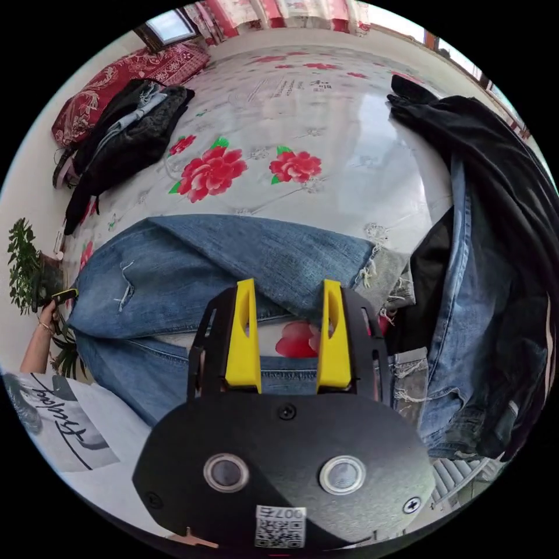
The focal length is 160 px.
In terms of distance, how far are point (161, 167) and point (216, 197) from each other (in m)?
0.301

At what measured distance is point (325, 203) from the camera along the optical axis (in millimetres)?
255

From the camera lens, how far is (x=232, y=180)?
0.289 meters

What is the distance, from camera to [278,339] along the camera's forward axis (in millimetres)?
243

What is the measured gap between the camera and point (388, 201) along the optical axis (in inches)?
9.40

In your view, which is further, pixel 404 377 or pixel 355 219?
pixel 355 219

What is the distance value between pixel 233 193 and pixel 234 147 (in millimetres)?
151

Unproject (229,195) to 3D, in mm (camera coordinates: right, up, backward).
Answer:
(-99, 177, -285)

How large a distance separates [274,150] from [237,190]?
5.02 inches

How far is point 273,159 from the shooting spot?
0.921 ft

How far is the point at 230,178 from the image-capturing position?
0.291m

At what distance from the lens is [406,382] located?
16.2cm

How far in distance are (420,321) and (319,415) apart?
0.259m

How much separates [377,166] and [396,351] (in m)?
0.352

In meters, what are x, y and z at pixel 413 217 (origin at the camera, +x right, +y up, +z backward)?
(0.252, 0.128, -0.228)

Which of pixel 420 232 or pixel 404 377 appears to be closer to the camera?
pixel 404 377

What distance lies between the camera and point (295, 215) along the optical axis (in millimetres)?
261

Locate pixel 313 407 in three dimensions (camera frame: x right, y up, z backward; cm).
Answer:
(1.1, -4.1, -4.5)

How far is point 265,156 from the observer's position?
0.933 ft

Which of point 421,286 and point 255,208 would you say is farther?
point 255,208

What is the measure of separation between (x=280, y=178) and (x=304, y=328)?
273mm
